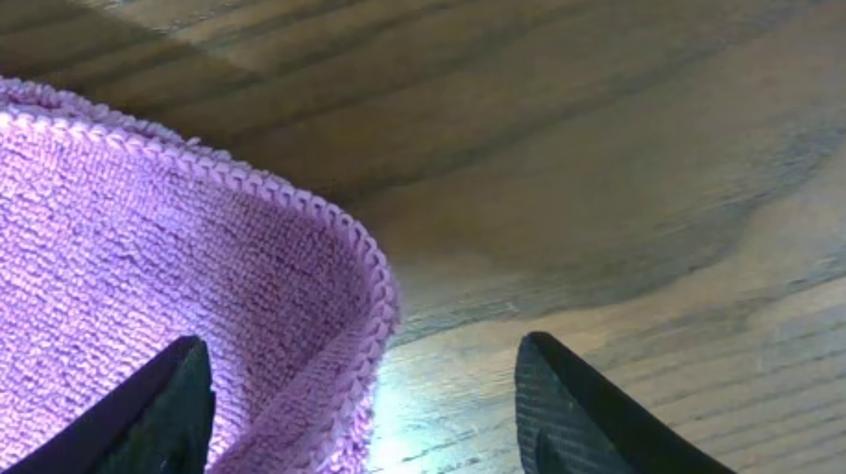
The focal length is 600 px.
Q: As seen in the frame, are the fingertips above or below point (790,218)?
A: below
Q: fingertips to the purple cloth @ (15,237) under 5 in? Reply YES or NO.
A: YES
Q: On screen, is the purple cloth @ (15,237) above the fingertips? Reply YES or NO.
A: YES
